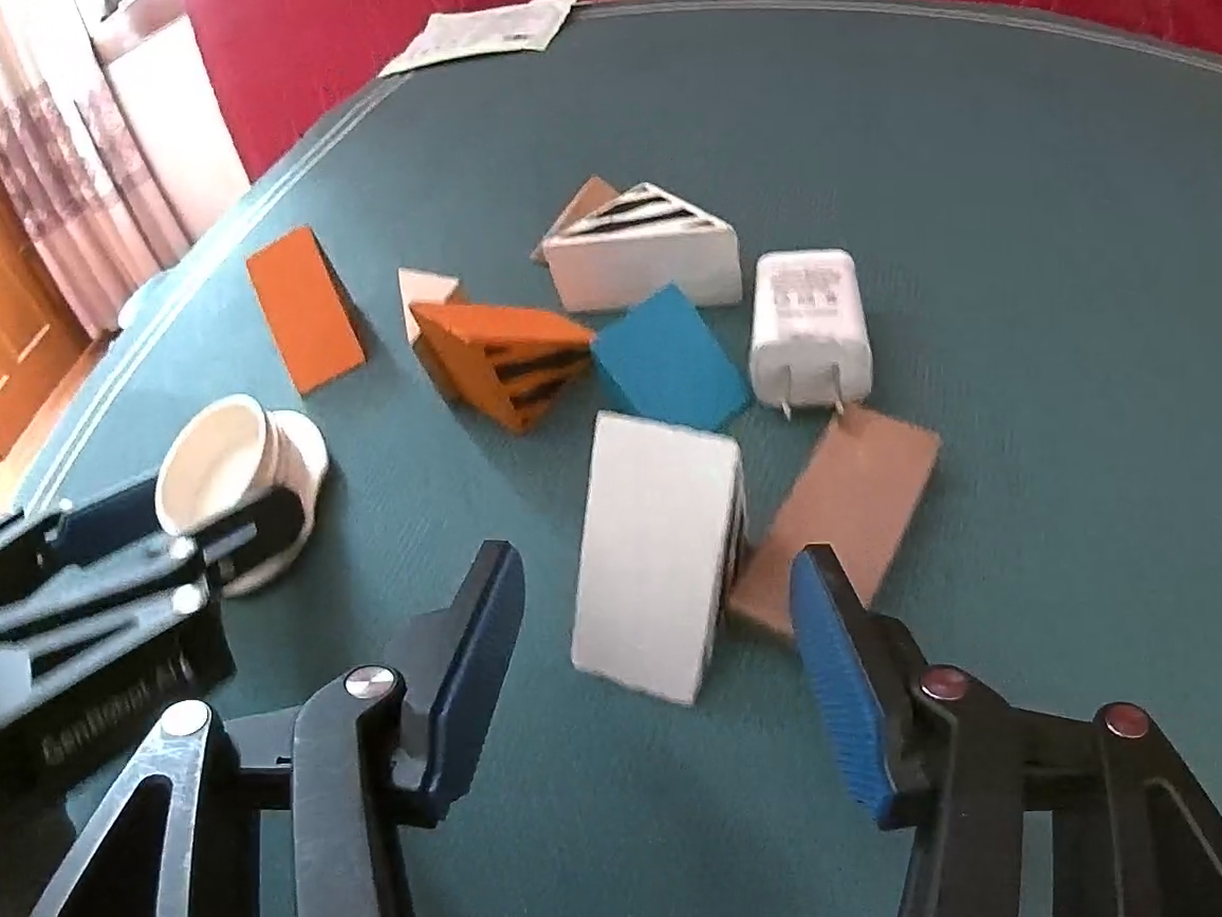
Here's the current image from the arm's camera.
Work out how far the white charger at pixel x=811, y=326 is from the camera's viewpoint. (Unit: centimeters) 16.1 cm
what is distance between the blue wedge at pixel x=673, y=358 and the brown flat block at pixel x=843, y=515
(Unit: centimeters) 6.2 cm
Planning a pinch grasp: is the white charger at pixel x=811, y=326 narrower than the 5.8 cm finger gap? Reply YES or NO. YES
